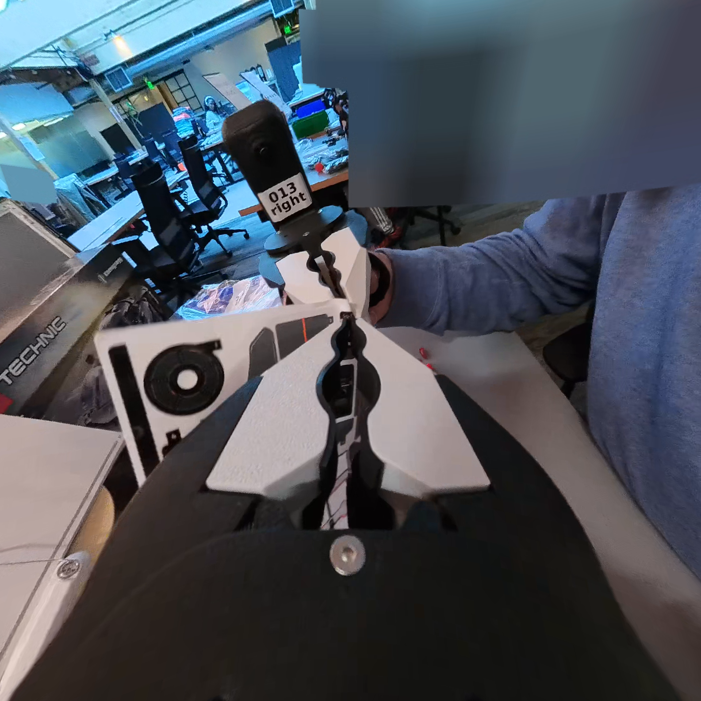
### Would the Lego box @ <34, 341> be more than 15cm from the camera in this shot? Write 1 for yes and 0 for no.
1

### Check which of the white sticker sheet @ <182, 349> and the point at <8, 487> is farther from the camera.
point at <8, 487>

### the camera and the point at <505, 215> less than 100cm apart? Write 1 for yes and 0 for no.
0

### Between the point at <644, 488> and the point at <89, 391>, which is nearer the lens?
point at <644, 488>

